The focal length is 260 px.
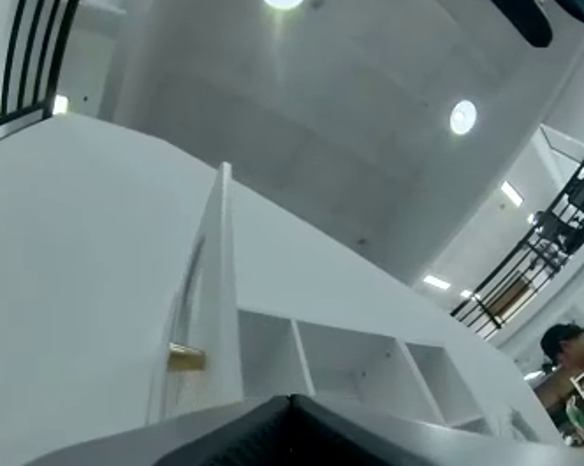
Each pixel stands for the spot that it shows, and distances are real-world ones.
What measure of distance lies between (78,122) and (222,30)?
9.383ft

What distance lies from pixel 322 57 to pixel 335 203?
256.5 centimetres

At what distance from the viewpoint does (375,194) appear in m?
5.122

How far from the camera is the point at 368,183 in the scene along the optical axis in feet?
16.403

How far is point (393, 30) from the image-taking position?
3.590 m

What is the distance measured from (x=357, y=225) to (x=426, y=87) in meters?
2.899

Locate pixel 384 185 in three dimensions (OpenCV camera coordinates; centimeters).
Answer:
(178.6, -94.7, 502.9)

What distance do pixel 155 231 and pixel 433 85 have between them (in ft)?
16.076

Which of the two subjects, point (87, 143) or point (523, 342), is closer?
point (87, 143)

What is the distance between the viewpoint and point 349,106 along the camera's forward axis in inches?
166.24

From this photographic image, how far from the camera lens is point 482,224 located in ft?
17.500

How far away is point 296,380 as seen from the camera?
0.527 meters

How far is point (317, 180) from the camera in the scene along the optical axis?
191.78 inches

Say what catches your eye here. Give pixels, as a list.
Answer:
- knob (187, 357)

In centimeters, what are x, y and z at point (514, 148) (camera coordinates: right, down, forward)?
(442.6, -181.7, 439.0)

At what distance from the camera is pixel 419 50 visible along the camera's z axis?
3.717 meters

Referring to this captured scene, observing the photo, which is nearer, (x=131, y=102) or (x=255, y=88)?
(x=131, y=102)

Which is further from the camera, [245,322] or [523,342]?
[523,342]
